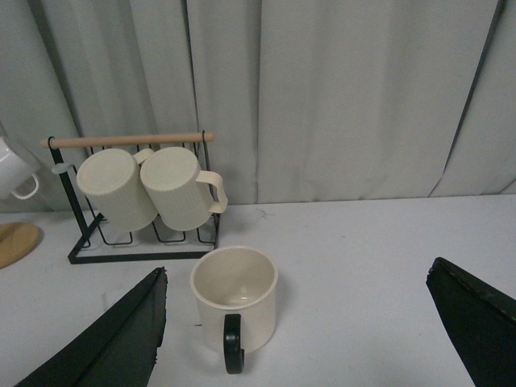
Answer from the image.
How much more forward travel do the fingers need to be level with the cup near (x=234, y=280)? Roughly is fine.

223mm

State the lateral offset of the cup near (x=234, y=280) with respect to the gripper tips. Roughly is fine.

39mm to the left

